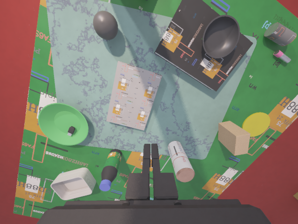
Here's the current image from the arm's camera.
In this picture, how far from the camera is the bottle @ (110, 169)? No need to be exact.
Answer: 14 inches
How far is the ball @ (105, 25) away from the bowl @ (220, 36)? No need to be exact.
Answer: 11 inches
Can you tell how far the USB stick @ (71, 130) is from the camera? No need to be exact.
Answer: 15 inches
